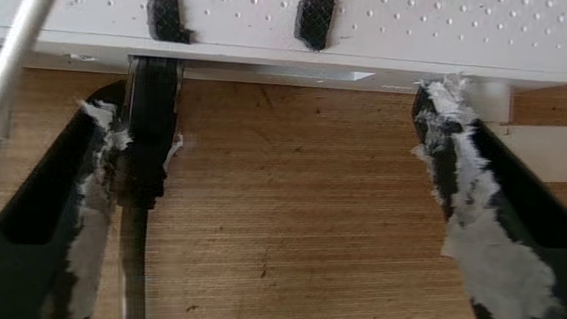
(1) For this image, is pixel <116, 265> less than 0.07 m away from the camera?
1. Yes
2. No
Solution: 2.
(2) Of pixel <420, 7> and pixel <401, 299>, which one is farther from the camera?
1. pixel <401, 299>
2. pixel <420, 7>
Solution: 1.
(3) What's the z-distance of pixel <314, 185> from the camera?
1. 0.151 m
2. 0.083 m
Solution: 1.
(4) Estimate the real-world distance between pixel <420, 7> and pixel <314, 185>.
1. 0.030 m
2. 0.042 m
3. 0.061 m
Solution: 3.
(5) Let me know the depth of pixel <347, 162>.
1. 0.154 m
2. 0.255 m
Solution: 1.
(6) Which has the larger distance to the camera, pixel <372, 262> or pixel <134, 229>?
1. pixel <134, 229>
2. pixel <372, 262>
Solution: 2.
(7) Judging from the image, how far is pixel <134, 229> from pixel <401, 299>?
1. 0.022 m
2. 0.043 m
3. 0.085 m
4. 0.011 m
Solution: 3.
